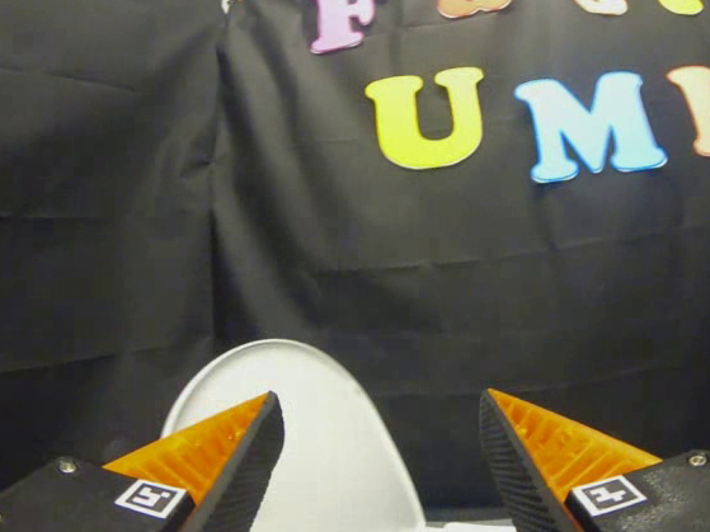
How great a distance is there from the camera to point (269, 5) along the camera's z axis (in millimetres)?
1269

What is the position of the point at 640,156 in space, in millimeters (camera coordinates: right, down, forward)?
(733, -305, 853)

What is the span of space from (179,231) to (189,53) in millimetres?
720

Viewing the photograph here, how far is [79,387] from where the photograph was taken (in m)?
0.753

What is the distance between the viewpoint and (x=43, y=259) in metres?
0.735

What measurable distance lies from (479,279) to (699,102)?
876 mm

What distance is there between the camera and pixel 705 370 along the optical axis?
0.808 metres

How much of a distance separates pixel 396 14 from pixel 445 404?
1.409 meters

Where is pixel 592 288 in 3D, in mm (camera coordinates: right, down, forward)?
(581, 79, 911)

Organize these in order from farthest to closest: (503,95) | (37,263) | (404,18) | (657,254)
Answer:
(404,18), (503,95), (657,254), (37,263)

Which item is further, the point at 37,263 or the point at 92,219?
the point at 92,219

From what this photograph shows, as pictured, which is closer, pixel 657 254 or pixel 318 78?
pixel 657 254

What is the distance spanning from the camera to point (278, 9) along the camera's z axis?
1.271 m

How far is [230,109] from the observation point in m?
1.249

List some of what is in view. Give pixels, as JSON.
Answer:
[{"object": "white toilet lid", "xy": [328, 486]}]

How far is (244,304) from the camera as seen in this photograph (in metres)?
1.169

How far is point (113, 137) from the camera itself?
3.029 ft

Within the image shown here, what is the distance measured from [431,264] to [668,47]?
1.057 metres
